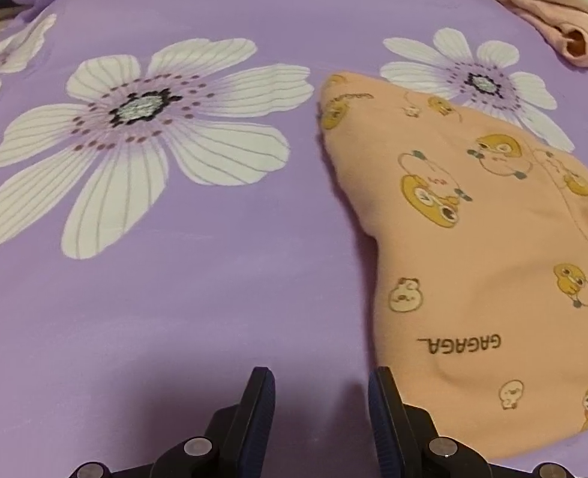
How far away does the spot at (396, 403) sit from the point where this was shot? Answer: 8.9 centimetres.
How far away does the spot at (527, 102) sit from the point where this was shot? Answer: 34.0 centimetres.
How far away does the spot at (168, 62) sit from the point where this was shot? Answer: 28.7 centimetres.
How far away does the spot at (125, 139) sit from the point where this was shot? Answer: 22.1 centimetres.
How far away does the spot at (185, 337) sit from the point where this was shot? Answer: 14.5 centimetres.
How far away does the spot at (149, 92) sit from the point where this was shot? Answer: 25.7 centimetres.
